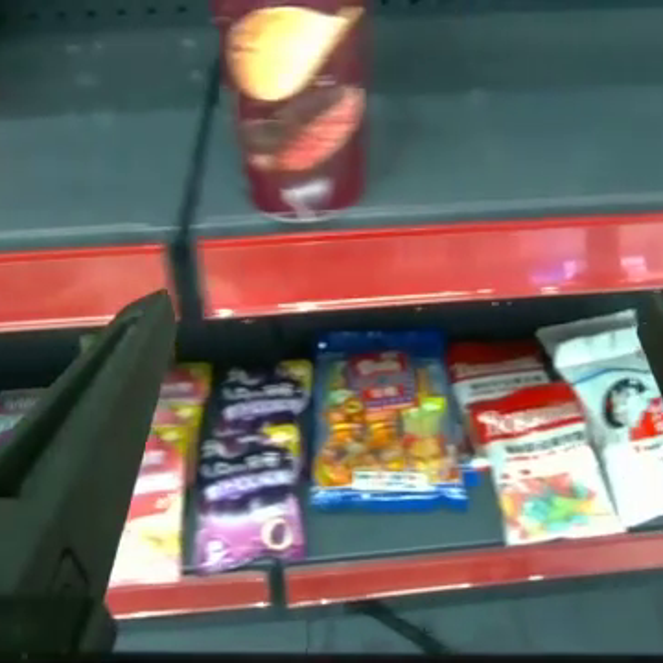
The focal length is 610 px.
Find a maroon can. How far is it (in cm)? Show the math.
Pixel: (297, 111)
Opposite edges: (234, 109), (365, 109)
Size in the image = 365 - 234 = 131 px
Actual size: about 5.9 cm
Distance from the camera = focal length * actual size / size in the image = 610 * 5.9 / 131 = 27.5 cm
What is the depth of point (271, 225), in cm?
30.3
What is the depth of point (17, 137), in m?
0.377
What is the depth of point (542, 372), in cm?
72.7
